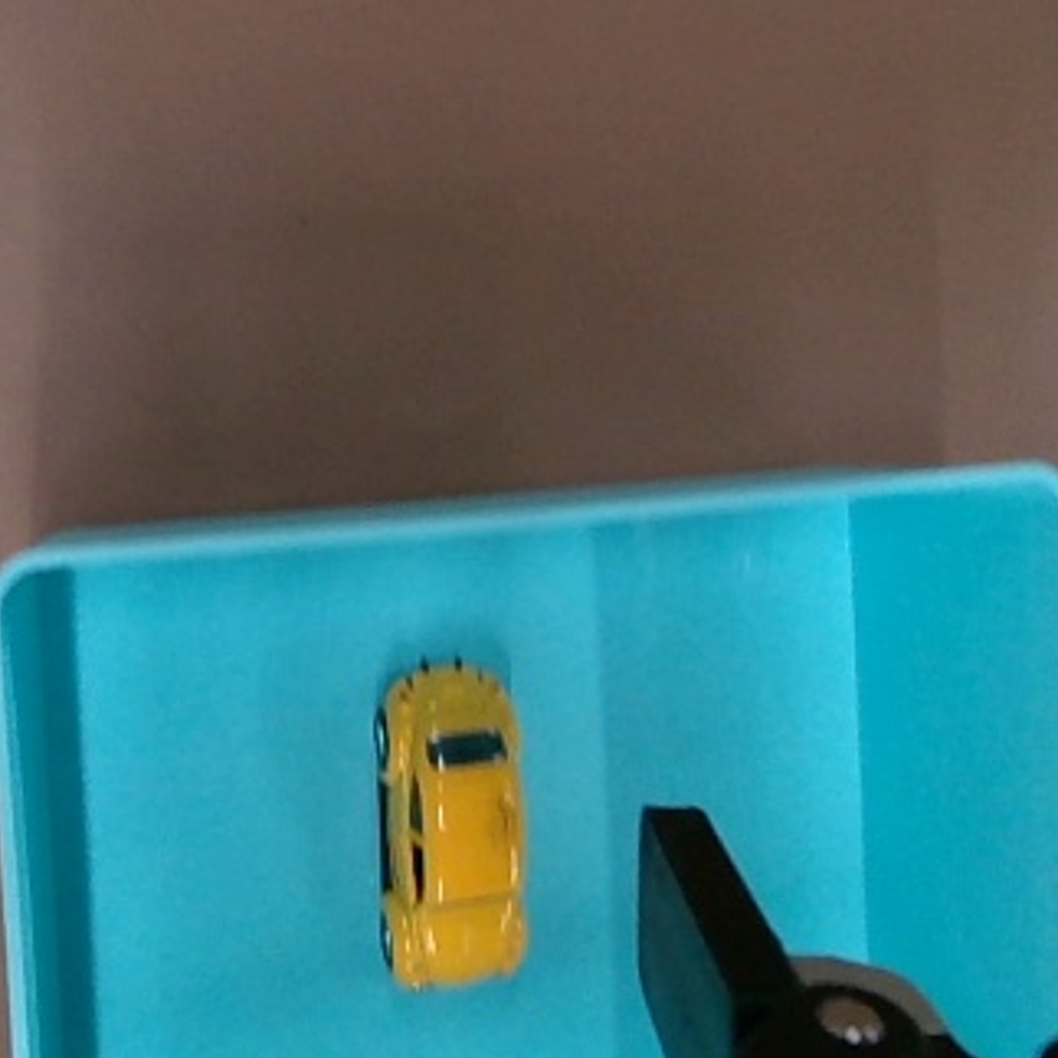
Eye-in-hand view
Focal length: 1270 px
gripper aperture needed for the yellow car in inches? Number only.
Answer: 1.8
